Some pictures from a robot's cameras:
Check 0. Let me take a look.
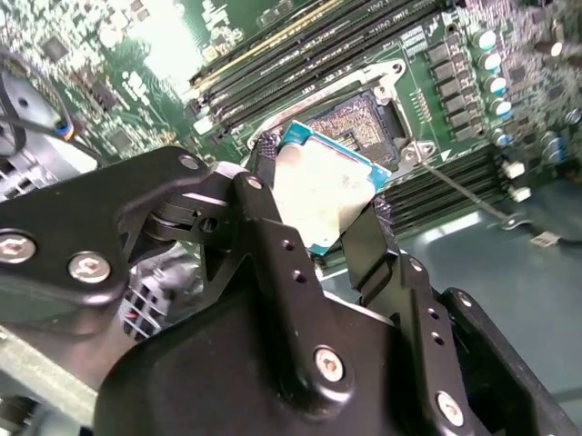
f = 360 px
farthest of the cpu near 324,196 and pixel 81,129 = pixel 81,129
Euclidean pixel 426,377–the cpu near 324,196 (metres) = 0.086
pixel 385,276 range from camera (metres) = 0.121
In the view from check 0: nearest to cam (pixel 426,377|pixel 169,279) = pixel 426,377
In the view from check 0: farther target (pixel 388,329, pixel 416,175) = pixel 416,175
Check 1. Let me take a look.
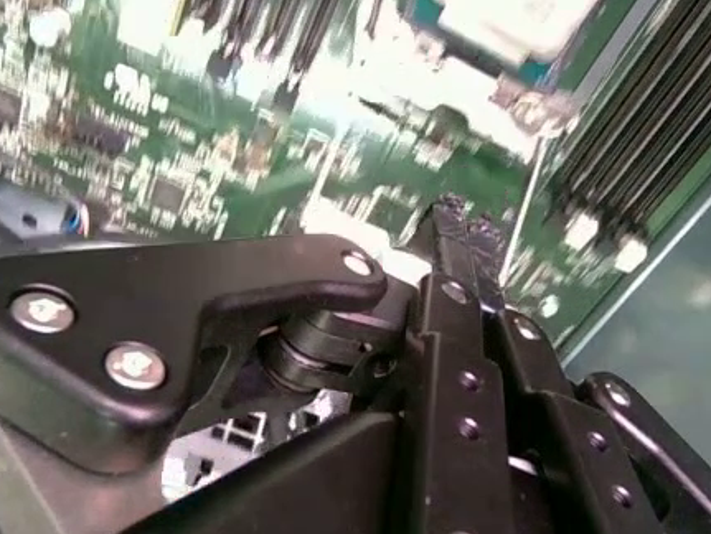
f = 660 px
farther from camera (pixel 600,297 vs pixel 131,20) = pixel 600,297
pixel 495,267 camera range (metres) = 0.145
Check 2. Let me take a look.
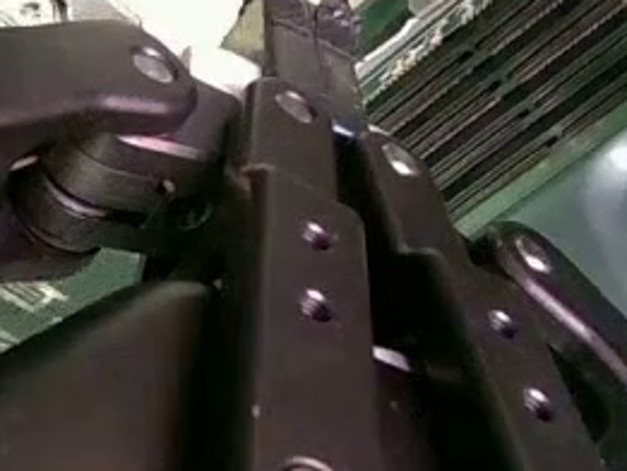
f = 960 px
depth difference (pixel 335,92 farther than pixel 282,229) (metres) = 0.043
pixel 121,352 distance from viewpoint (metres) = 0.077
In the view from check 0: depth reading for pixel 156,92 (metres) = 0.211
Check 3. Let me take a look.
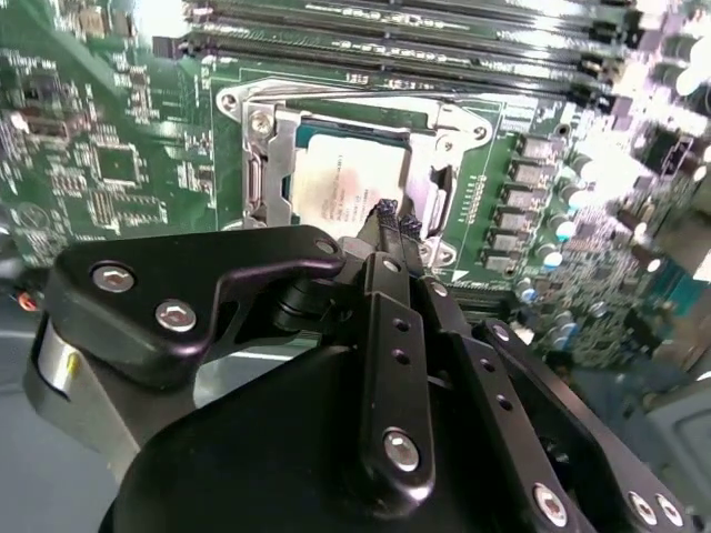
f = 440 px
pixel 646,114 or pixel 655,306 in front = pixel 646,114
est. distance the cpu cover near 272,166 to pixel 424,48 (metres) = 0.069
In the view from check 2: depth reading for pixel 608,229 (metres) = 0.211
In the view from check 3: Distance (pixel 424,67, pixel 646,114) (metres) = 0.087
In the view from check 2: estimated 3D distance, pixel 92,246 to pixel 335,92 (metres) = 0.043
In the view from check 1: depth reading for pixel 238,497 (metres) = 0.066
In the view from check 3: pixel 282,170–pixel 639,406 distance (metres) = 0.184
